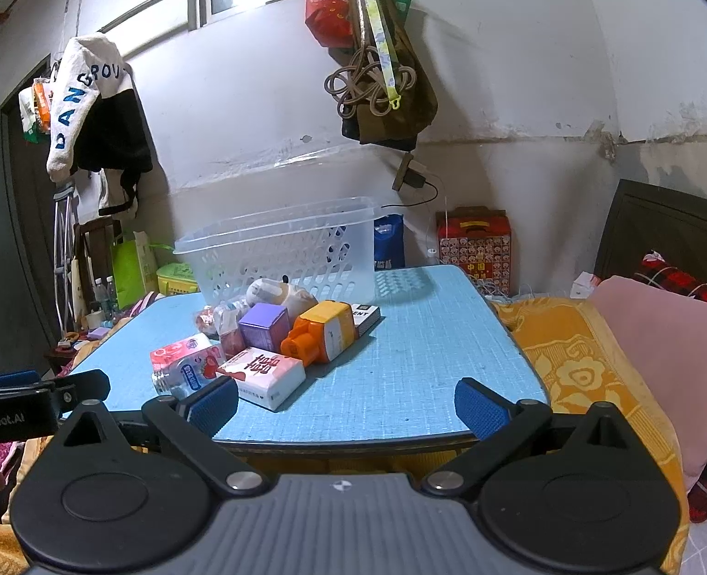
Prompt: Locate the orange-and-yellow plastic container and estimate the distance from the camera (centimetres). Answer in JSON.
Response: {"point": [321, 336], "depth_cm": 32.0}

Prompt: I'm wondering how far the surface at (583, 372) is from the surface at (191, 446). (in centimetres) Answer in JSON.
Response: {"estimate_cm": 71.1}

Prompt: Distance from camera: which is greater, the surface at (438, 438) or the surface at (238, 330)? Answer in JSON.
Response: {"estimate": "surface at (238, 330)"}

